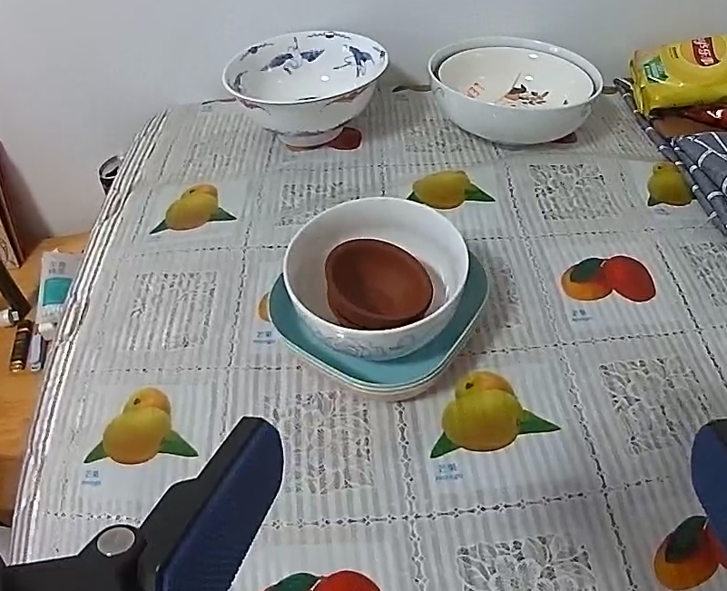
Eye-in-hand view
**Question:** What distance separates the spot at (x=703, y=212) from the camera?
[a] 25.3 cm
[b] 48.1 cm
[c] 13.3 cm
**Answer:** [b]

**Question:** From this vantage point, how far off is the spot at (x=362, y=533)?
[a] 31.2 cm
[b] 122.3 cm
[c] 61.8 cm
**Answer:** [a]

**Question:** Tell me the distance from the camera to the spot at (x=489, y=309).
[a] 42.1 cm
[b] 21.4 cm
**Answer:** [a]

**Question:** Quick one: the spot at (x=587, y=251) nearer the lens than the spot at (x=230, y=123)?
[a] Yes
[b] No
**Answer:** [a]

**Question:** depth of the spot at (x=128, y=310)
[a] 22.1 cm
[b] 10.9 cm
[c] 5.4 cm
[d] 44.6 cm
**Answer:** [d]

